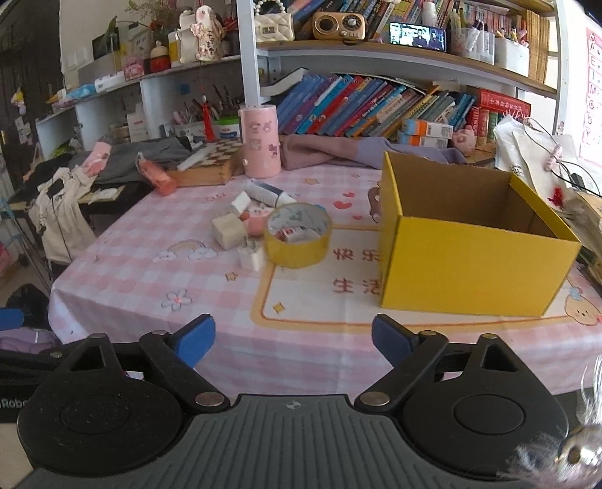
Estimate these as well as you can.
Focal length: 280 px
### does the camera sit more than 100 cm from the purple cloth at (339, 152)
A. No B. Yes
A

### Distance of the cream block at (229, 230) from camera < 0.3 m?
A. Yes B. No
B

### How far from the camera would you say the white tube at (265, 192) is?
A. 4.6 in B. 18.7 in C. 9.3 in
B

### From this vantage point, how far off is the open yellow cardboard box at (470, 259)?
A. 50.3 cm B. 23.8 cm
B

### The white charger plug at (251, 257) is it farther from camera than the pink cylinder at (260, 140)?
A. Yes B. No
B

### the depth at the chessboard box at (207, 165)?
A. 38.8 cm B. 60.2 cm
B

